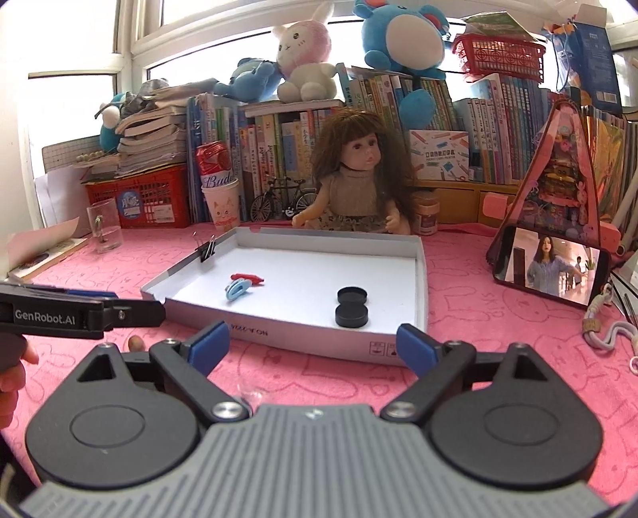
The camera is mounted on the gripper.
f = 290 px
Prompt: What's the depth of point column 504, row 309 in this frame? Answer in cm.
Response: about 28.7 centimetres

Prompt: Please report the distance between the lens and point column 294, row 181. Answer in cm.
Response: about 62.7 centimetres

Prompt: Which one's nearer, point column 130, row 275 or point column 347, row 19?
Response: point column 130, row 275

